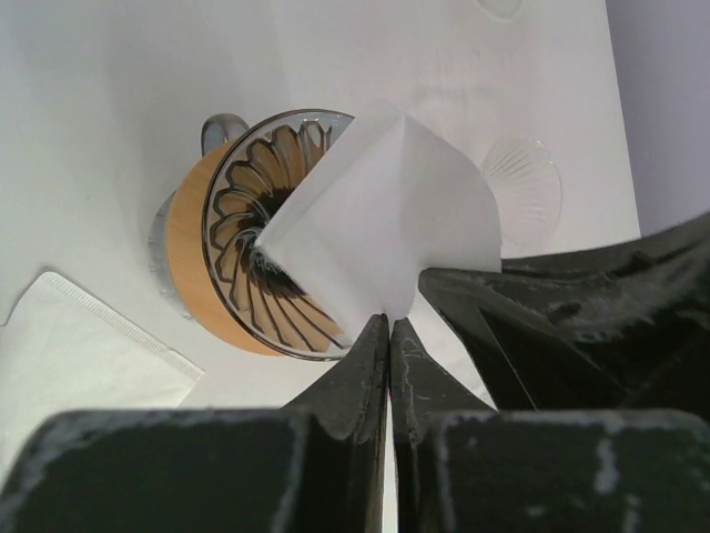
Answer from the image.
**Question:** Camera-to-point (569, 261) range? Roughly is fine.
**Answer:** The depth is 13 centimetres.

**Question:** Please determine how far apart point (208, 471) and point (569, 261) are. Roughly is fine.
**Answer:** Looks like 12 centimetres.

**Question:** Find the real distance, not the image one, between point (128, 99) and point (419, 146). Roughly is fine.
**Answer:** About 26 centimetres.

